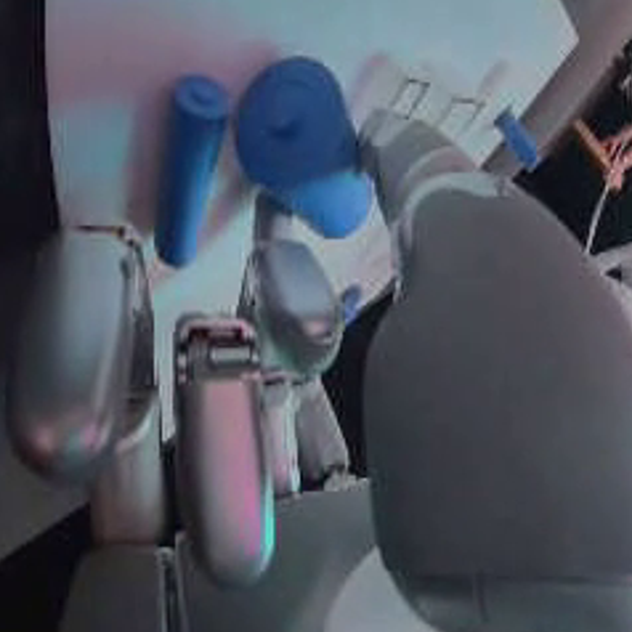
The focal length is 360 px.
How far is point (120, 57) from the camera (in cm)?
6.3
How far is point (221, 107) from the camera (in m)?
0.078
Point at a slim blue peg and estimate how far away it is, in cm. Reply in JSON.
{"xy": [189, 163], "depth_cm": 8.1}
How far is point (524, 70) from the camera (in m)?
0.231
